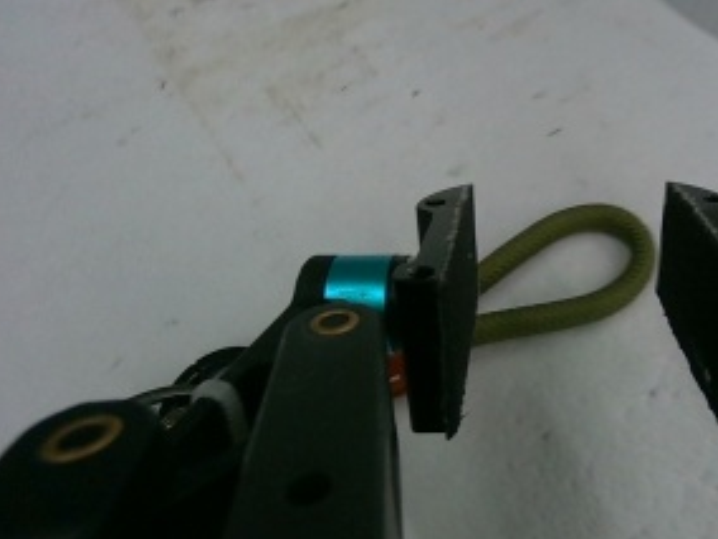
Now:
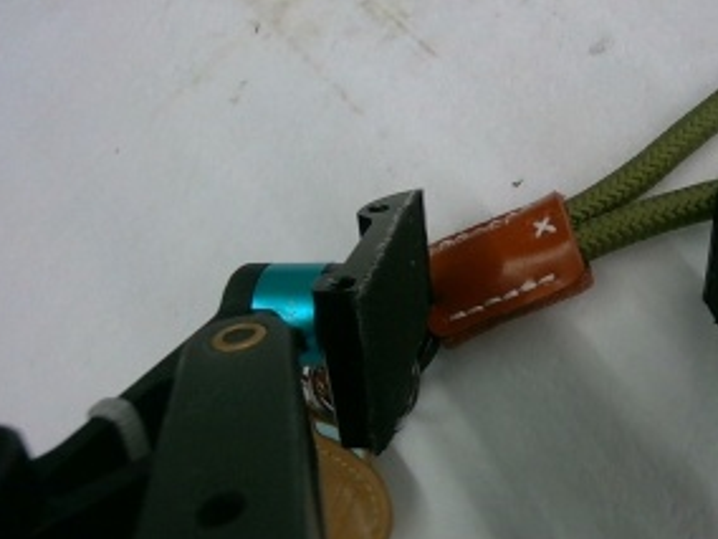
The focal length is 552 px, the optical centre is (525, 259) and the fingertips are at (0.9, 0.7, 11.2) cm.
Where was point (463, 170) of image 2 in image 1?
[321, 246]
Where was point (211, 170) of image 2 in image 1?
[77, 199]
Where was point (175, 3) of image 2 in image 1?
[86, 44]
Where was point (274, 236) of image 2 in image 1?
[124, 271]
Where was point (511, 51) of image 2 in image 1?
[385, 159]
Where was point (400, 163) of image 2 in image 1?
[266, 229]
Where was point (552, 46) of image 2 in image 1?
[419, 162]
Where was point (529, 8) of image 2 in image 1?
[407, 129]
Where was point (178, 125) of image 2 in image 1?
[55, 151]
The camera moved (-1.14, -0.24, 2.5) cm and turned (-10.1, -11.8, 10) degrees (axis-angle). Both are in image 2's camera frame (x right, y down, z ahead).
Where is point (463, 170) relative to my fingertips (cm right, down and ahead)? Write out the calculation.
In image 1: (321, 246)
Lens distortion: small
With the camera's turn undone = (321, 246) rotated by (10.1, 11.8, -10) degrees = (433, 176)
Disparity in x = 433 − 463 = -30 px
Pixels from centre = 433 − 525 = -92 px
Depth = (focal length × move right − pixels from centre × move ahead) / disparity = (552 × (-1.14) − (-92) × 2.5) / (-30) = (-629.28 − (-230)) / (-30) = -399.28 / (-30) = 13.3 cm
Right of the camera = (x − centre x) × depth / focal length = (463 − 525) × 13.3 / 552 = -1.5 cm
Down from the camera = (y − centre y) × depth / focal length = (170 − 259) × 13.3 / 552 = -2.1 cm
Offset = (right, down, depth) − fingertips = (-1.5, -2.1, 13.3) − (0.9, 0.7, 11.2) = (-2.4, -2.8, 2.1) cm
If I closed now, would that point be between the fingertips? no
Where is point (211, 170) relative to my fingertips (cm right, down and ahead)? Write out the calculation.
In image 1: (77, 199)
Lens distortion: small, but the shift is too small to rely on once the turn is undone
Depth ≈ 13.8 cm
Right of the camera = (x − centre x) × depth / focal length = (211 − 525) × 13.8 / 552 = -7.8 cm
Down from the camera = (y − centre y) × depth / focal length = (170 − 259) × 13.8 / 552 = -2.2 cm
Offset = (right, down, depth) − fingertips = (-7.8, -2.2, 13.8) − (0.9, 0.7, 11.2) = (-8.7, -2.9, 2.6) cm
If I closed now, would that point be between the fingertips? no
